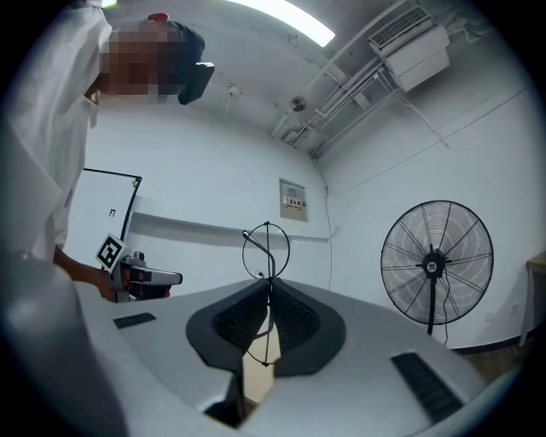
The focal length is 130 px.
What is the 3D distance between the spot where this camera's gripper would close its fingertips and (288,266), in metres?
1.471

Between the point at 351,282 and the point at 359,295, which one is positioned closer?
the point at 359,295

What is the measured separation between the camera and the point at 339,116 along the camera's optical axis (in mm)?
1740

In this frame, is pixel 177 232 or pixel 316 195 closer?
pixel 177 232

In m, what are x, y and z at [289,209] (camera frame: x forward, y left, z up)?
(1.688, -0.220, 0.091)

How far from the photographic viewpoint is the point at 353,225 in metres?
1.657

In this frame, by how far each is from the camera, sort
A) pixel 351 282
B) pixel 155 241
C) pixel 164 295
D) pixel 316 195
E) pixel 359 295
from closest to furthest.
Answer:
pixel 164 295 → pixel 155 241 → pixel 359 295 → pixel 351 282 → pixel 316 195

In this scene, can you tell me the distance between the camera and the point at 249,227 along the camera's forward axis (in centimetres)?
128.5

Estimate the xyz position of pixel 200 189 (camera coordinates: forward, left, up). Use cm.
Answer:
(114.6, 71.2, 26.7)

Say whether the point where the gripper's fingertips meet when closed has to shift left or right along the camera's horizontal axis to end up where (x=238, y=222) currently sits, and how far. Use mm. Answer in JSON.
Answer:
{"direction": "left", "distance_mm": 334}

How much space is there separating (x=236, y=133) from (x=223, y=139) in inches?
10.57

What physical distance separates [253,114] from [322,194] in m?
1.713

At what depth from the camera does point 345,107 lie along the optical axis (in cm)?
159.5

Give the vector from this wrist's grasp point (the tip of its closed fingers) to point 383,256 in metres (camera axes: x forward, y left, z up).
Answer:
(0.691, -0.867, -0.260)

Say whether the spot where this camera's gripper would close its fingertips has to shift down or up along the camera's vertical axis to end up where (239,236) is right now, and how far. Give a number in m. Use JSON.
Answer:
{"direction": "down", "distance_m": 0.171}

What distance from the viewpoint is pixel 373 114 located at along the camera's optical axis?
4.527 ft

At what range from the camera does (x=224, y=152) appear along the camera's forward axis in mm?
1422

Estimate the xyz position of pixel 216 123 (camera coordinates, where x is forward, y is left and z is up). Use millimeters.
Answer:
(1500, 801, 1315)

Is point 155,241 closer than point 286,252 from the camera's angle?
Yes

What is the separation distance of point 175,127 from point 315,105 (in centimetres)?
196.5

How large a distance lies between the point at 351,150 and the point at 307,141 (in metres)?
0.777

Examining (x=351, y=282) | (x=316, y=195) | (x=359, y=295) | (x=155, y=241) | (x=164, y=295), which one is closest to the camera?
(x=164, y=295)

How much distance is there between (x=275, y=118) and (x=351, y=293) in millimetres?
2811

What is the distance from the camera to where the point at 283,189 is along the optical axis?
5.757ft

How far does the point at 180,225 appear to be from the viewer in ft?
3.626

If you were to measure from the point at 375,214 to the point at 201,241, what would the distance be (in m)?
2.052

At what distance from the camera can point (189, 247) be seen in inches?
43.04
